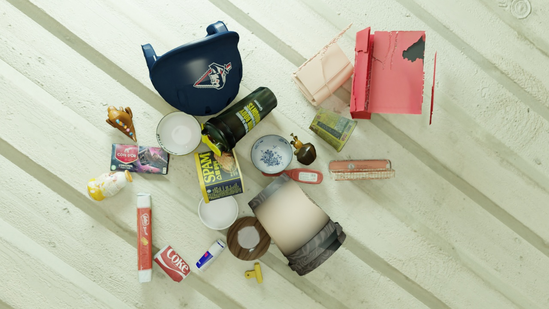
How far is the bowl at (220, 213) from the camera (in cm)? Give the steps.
Endpoints: (198, 213), (238, 213)
Physical span: about 10.8 cm
Apparent span = 238 - 198 = 40 px
Focal length: about 390 px
Distance = focal length * physical span / apparent span = 390 * 10.8 / 40 = 105.3 cm
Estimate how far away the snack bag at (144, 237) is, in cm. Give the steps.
Endpoints: (143, 192), (145, 282)
Physical span: about 23.3 cm
Apparent span = sqrt((145 - 143)^2 + (282 - 192)^2) = 90 px
Distance = focal length * physical span / apparent span = 390 * 23.3 / 90 = 101.0 cm
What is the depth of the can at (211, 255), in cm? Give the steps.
Endpoints: (223, 241), (198, 269)
Physical span: about 10.0 cm
Apparent span = sqrt((223 - 198)^2 + (269 - 241)^2) = 38 px
Distance = focal length * physical span / apparent span = 390 * 10.0 / 38 = 102.6 cm
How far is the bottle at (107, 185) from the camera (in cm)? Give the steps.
Endpoints: (88, 193), (131, 176)
Physical span: about 12.1 cm
Apparent span = sqrt((131 - 88)^2 + (193 - 176)^2) = 46 px
Distance = focal length * physical span / apparent span = 390 * 12.1 / 46 = 102.6 cm
